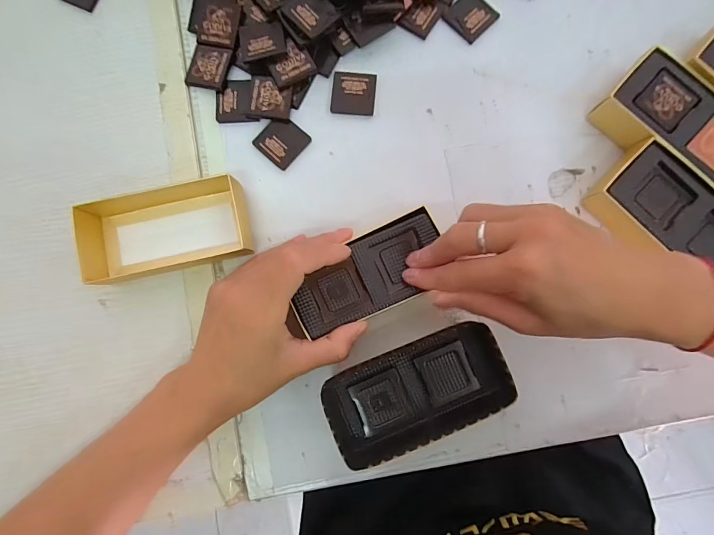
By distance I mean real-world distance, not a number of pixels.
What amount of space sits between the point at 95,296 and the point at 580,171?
382mm

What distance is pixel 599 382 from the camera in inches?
11.17

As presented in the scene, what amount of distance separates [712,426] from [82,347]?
4.503ft

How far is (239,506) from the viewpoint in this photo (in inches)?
39.68

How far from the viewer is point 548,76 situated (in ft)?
1.019

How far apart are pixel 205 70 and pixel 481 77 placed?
219 millimetres

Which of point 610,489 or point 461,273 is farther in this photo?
point 610,489

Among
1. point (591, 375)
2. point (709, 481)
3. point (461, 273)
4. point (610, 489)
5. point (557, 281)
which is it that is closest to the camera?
point (557, 281)

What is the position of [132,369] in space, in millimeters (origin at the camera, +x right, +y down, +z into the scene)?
(-171, 77, 294)

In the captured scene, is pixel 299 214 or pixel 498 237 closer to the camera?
pixel 498 237

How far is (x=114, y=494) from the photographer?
23.5 centimetres

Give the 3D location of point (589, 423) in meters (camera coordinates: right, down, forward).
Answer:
(0.169, 0.114, 0.281)

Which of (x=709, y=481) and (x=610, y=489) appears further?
(x=709, y=481)

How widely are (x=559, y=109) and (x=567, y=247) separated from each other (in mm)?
165

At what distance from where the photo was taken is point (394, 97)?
0.307 metres

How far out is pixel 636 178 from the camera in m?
0.268

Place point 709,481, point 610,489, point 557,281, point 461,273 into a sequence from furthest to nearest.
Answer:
1. point 709,481
2. point 610,489
3. point 461,273
4. point 557,281

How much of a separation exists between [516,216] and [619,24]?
0.758 ft

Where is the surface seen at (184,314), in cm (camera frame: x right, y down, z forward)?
(-13.0, 3.5, 29.2)

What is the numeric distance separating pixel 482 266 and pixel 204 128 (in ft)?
0.781

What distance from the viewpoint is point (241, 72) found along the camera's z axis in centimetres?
30.7

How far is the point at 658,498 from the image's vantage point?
99.7 cm

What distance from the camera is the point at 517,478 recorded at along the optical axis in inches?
13.89
